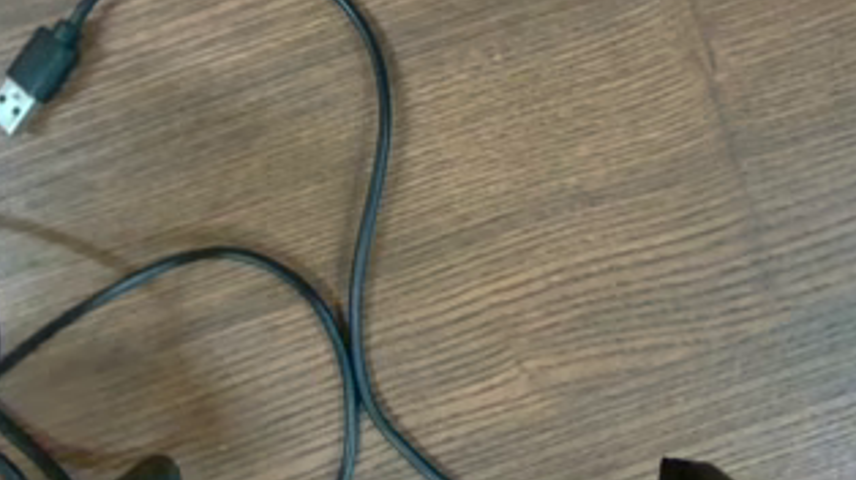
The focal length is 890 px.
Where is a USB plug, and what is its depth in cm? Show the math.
Location: (44, 61)
Edges: (0, 123), (72, 27)
Size in the image = √((72 − 0)² + (123 − 27)²) = 120 px
True size ≈ 3.3 cm
Distance = focal length × true size / size in the image = 890 × 3.3 / 120 = 24.5 cm
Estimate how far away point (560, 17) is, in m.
0.251
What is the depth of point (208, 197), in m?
0.249
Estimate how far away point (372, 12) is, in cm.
25.1
